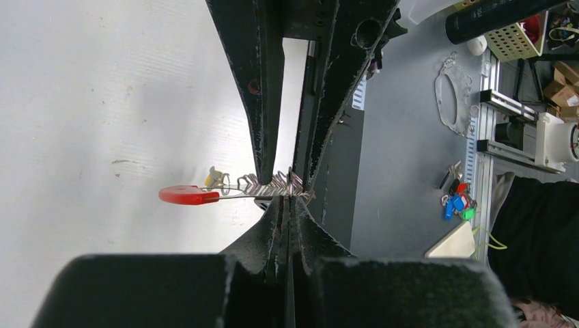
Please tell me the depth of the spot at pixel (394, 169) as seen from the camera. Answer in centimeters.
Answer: 57.5 centimeters from the camera.
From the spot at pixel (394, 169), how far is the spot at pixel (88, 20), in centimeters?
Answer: Straight line: 52.3 centimeters.
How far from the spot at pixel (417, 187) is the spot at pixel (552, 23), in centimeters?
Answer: roughly 318.0 centimeters
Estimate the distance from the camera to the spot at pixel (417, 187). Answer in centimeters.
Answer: I'd say 60.9 centimeters.
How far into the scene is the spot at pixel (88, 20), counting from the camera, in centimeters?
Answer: Close to 33.6 centimeters.
